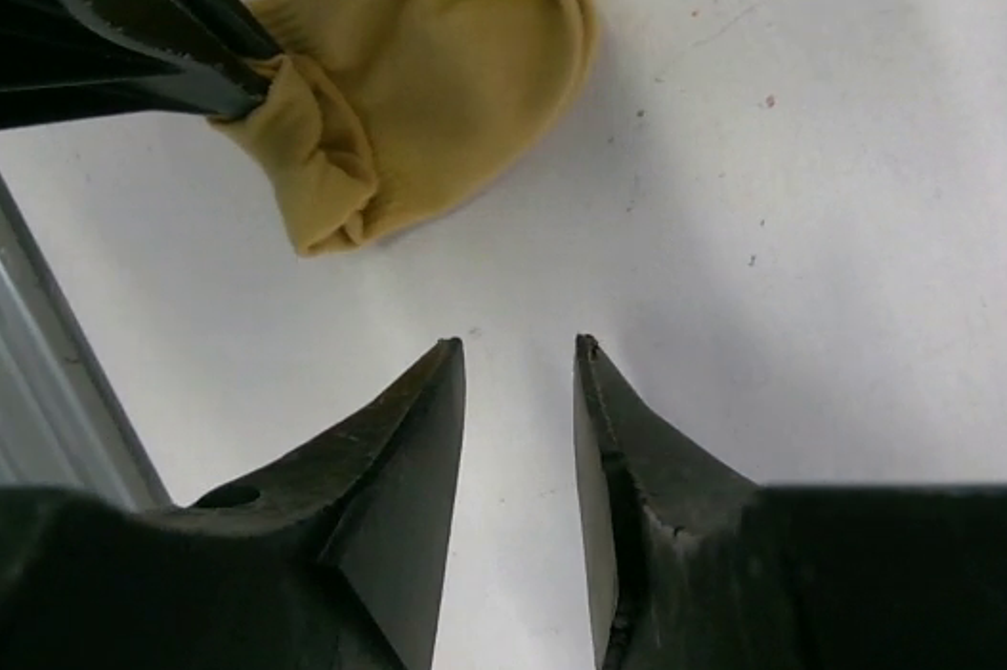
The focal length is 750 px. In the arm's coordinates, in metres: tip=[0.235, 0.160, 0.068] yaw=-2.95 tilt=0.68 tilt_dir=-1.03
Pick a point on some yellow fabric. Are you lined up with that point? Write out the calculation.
Yellow fabric: at (436, 35)
Going straight down, the gripper lands at: (583, 281)
Error right in the image: about -0.034 m
Error up in the image: about 0.065 m
Image right, in the arm's axes = (cos(yaw), sin(yaw)) = (cos(-2.95), sin(-2.95)) = (-0.982, -0.190)
Image up, in the arm's axes = (-sin(yaw), cos(yaw)) = (0.190, -0.982)
Move = error right * image right + error up * image up = -0.034 * (-0.982, -0.190) + 0.065 * (0.190, -0.982) = (0.046, -0.057) m
New position = tip + move = (0.235, 0.160) + (0.046, -0.057) = (0.281, 0.103) m
Length of the move = sqrt(0.046^2 + (-0.057)^2) = 0.073 m
Lined up (within 0.02 m)? 0.073 >= 0.02, so no
